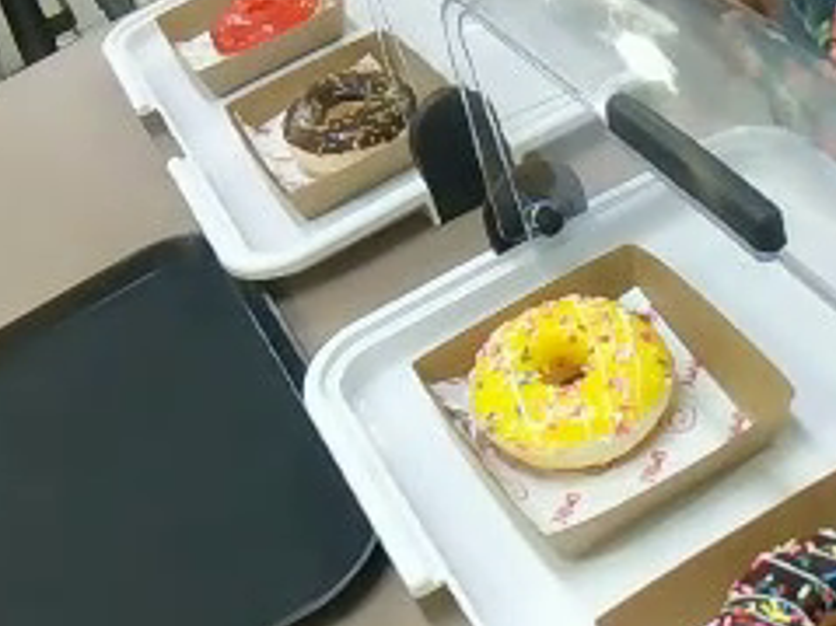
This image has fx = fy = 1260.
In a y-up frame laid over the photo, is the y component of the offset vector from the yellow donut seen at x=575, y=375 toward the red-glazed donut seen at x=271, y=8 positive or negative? positive
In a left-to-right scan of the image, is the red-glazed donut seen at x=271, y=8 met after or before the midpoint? before
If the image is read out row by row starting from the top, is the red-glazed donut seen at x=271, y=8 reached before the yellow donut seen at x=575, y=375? yes
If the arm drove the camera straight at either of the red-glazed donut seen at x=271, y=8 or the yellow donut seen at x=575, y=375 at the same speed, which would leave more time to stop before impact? the red-glazed donut
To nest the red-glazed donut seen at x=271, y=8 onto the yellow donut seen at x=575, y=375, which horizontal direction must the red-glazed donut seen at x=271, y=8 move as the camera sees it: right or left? right
